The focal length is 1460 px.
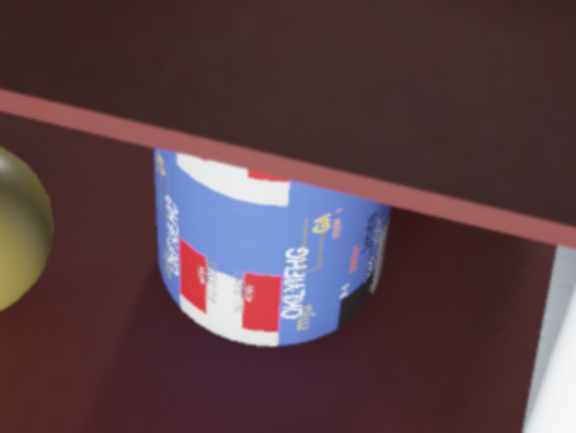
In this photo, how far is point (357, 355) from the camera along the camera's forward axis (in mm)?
479

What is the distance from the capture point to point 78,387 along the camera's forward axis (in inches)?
18.43

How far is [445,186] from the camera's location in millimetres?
266

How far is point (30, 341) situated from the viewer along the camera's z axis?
1.567 feet

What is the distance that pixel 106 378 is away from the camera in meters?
0.470

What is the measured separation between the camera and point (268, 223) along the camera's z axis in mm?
421
